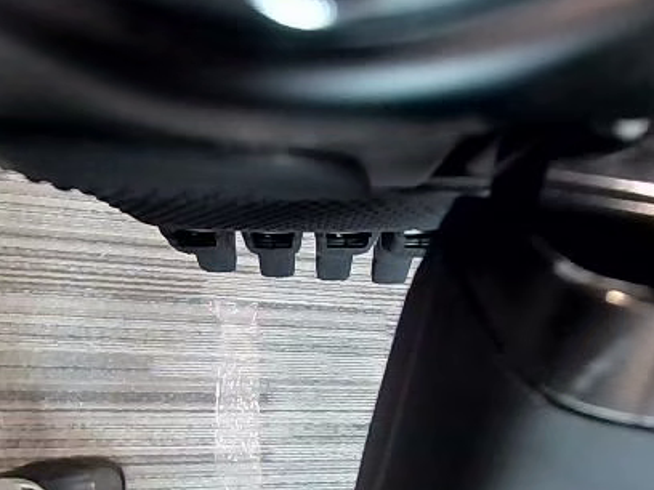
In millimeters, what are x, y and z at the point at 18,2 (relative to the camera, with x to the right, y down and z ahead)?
(-27, -21, 44)

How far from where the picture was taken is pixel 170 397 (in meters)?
0.50

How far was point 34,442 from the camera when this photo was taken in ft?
1.48

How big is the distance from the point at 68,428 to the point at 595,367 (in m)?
0.54

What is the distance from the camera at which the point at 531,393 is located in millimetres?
41

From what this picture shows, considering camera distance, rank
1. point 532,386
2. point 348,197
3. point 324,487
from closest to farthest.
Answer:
point 532,386, point 348,197, point 324,487

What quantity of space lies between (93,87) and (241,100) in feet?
0.05

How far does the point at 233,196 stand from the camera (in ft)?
0.22

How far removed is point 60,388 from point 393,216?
1.683 ft

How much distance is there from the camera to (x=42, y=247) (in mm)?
500

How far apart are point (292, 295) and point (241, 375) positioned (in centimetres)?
11.3

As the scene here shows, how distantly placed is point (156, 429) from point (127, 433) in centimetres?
2.9

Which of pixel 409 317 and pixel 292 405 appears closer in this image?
pixel 409 317

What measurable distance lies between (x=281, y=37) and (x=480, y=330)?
33 millimetres

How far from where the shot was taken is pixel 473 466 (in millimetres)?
43

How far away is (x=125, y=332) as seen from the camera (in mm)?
501

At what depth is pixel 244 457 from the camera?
50.6 centimetres

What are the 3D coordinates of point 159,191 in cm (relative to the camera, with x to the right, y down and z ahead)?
(-2.3, -0.7, 6.7)

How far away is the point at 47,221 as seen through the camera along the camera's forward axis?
0.51m

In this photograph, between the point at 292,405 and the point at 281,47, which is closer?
the point at 281,47

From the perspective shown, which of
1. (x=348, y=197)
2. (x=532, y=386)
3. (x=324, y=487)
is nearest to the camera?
(x=532, y=386)

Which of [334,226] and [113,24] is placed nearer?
[113,24]

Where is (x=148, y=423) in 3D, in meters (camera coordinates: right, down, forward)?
(-0.193, 0.192, 0.486)
